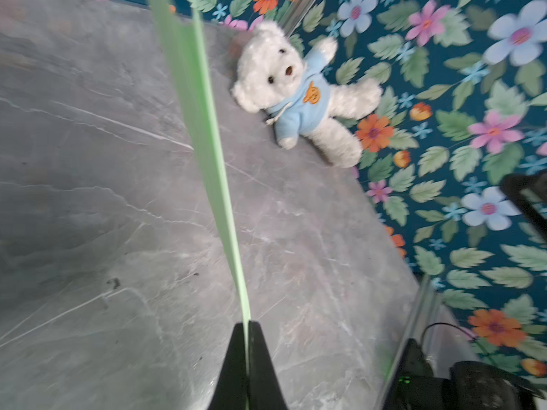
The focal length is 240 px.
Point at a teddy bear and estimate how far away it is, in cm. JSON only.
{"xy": [281, 84], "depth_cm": 42.1}
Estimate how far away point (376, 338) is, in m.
0.424
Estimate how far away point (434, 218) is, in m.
0.584
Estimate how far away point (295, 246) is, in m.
0.401
